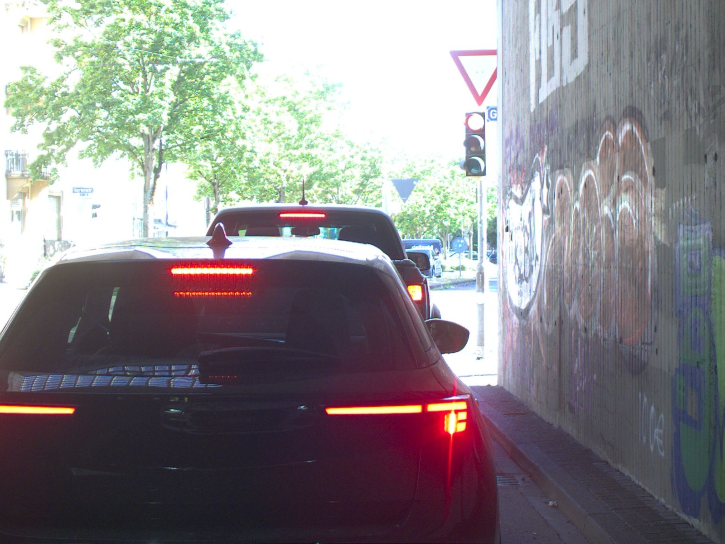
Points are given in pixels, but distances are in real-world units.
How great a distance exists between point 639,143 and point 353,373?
17.3ft

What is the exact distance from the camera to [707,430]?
7670 mm

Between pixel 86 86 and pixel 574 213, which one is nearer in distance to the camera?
pixel 574 213

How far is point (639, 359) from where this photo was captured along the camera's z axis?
9.53 m

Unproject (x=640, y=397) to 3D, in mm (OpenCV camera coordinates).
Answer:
(1670, 749, 9338)

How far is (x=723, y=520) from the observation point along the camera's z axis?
24.2 feet

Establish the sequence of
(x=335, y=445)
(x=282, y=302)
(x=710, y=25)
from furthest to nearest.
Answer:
(x=710, y=25), (x=282, y=302), (x=335, y=445)

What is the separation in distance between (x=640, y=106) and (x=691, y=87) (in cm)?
124

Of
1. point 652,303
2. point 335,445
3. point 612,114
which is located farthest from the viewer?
point 612,114

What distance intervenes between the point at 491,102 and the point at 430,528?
15.6 meters

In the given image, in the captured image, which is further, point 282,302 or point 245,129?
point 245,129

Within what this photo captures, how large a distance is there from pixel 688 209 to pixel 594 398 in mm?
3179

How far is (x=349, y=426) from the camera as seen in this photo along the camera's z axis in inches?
171

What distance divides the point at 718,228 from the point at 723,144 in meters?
0.40

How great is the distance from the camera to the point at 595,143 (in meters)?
11.0

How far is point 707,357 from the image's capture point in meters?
7.74

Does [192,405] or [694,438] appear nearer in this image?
[192,405]

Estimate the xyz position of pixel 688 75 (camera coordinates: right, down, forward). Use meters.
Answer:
(1.70, -1.02, 8.10)

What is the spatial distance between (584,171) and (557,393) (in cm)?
214

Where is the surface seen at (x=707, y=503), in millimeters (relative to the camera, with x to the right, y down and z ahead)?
(1709, 1139, 7696)

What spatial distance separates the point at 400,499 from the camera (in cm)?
446

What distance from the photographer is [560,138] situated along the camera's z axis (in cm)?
1264

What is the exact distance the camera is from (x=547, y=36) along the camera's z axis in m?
13.3
